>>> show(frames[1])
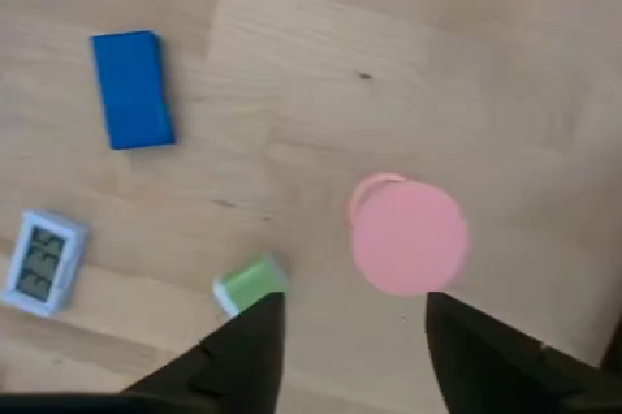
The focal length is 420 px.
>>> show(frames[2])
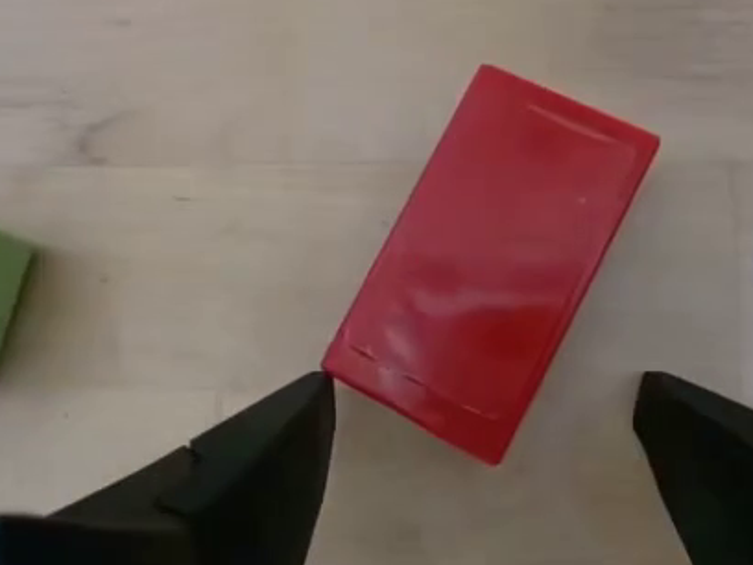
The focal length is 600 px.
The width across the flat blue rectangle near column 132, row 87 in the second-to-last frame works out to 33 mm.
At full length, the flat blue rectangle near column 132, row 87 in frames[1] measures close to 58 mm.
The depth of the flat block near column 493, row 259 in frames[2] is 88 mm.
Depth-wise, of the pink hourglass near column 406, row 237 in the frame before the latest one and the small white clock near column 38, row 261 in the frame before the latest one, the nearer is the pink hourglass.
